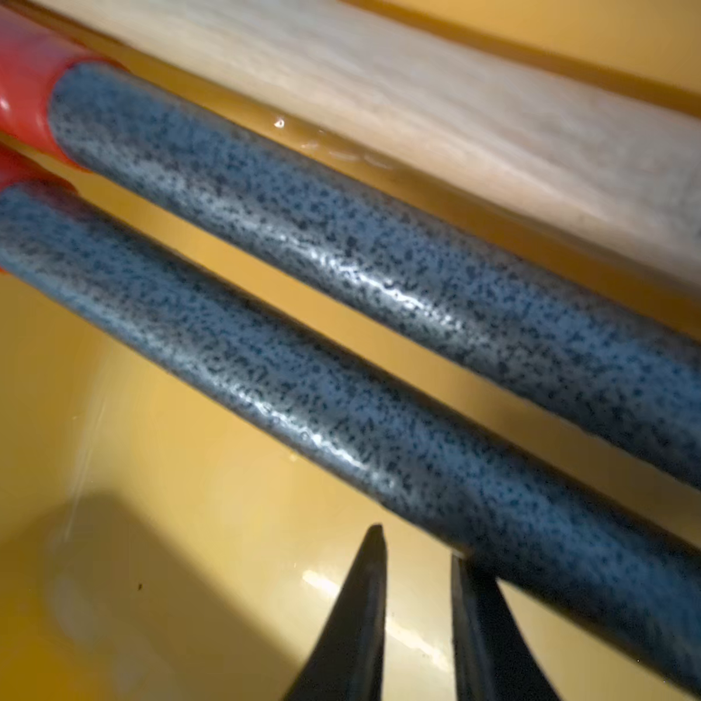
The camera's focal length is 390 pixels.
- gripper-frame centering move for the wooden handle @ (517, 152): right by 0.02 m and up by 0.08 m
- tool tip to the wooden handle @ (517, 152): 0.09 m
